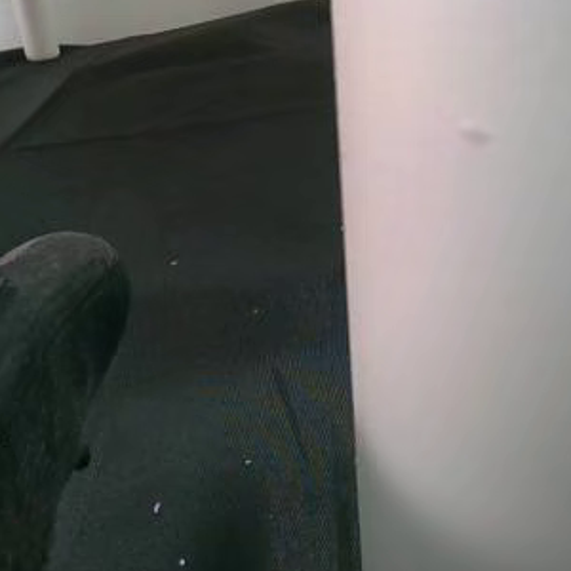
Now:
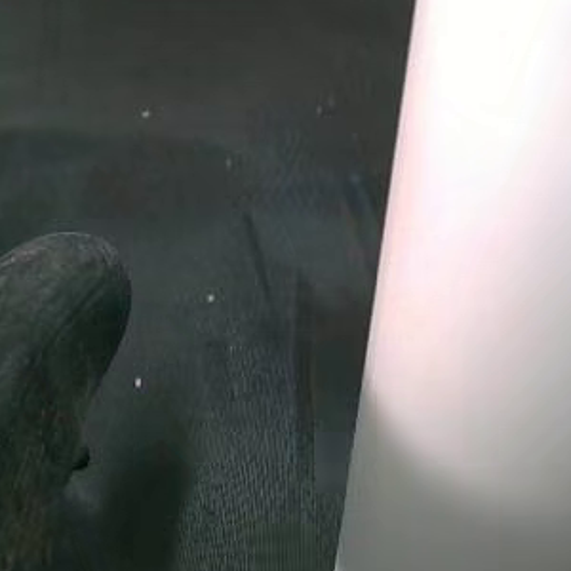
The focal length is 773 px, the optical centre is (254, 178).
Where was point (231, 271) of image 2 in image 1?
[262, 435]
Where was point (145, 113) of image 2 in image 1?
[173, 262]
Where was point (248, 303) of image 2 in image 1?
[280, 470]
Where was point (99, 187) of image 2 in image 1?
[134, 352]
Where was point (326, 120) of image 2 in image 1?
hidden
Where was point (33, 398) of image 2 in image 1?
on the gripper
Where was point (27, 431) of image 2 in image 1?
on the gripper
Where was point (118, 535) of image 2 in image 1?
out of view
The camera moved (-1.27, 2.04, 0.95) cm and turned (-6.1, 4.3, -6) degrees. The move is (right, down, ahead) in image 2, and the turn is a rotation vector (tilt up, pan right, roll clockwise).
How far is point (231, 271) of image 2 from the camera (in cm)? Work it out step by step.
Match in image 1: (262, 435)
Lens distortion: small
Without the rotation = (262, 435) rotated by (6.1, -4.3, 6) degrees = (183, 344)
Shift in y = 344 - 271 = 73 px
Pixels from centre = 344 - 178 = 166 px
Depth = (focal length * move down - pixels from centre * move ahead) / shift = (773 * 2.04 - 166 * 0.95) / 73 = (1576.92 - 157.7) / 73 = 1419.22 / 73 = 19.4 cm
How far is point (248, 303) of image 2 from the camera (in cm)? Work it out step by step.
Match in image 1: (280, 470)
Lens distortion: small
Without the rotation = (280, 470) rotated by (6.1, -4.3, 6) degrees = (197, 378)
Shift in y = 378 - 303 = 75 px
Pixels from centre = 378 - 178 = 200 px
Depth = (focal length * move down - pixels from centre * move ahead) / shift = (773 * 2.04 - 200 * 0.95) / 75 = (1576.92 - 190) / 75 = 1386.92 / 75 = 18.5 cm
